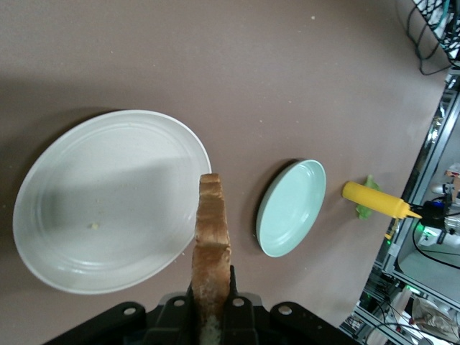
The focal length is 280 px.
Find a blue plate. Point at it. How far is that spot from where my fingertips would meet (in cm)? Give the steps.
Where the fingertips would meet: at (214, 281), depth: about 16.4 cm
Blue plate: at (292, 199), depth: about 55.8 cm
Ahead = object depth - fingertip depth = 55.8 - 16.4 = 39.4 cm
Right of the fingertips: about 13.2 cm
Down from the fingertips: about -1.5 cm
Total distance = sqrt(ahead^2 + right^2 + down^2) = sqrt(39.4^2 + 13.2^2 + (-1.5)^2) = 41.6 cm
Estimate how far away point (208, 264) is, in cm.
12.1
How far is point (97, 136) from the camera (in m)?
0.26
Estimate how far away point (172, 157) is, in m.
0.33
